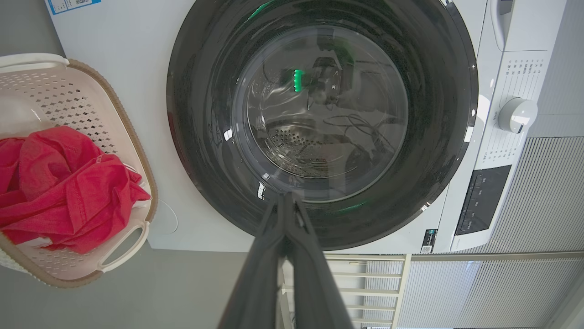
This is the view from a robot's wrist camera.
Q1. how wide the white knob at pixel column 516, row 114 is?
A1. 0.049m

Q2. For the log: distance between the white knob at pixel column 516, row 114 and the door at pixel column 200, row 151?
A2. 0.485m

